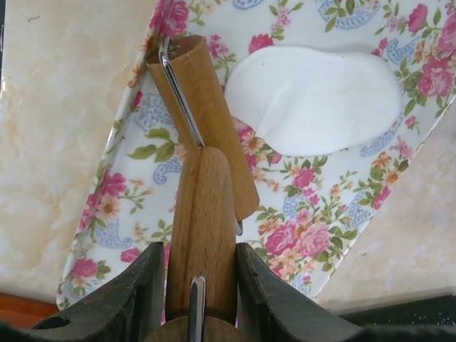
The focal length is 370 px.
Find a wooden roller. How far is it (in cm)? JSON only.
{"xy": [202, 231], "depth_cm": 13.1}
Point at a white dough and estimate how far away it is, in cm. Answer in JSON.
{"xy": [316, 98], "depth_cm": 23.1}
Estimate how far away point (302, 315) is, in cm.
7.9
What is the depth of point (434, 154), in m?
0.30
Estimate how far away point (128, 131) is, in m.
0.21
